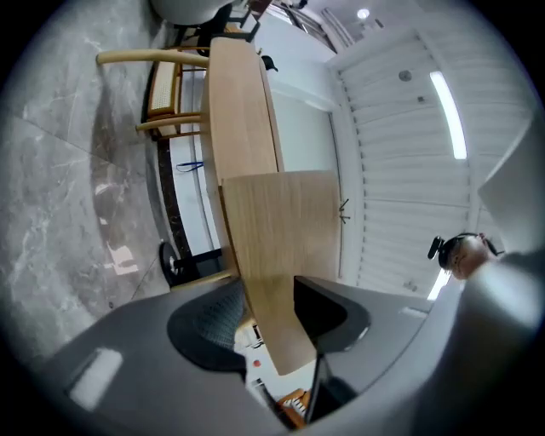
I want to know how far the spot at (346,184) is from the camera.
217.6 cm
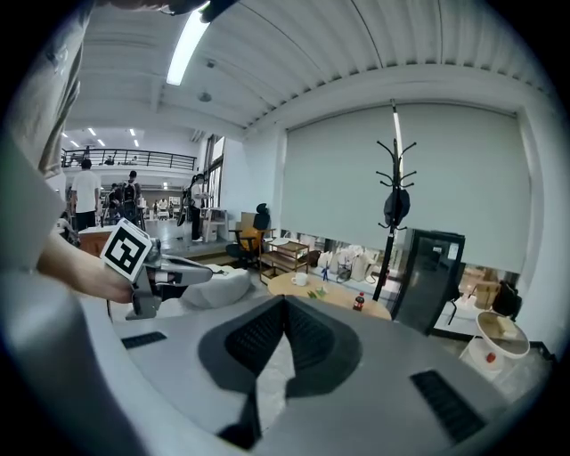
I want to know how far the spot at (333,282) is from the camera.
155.4 cm
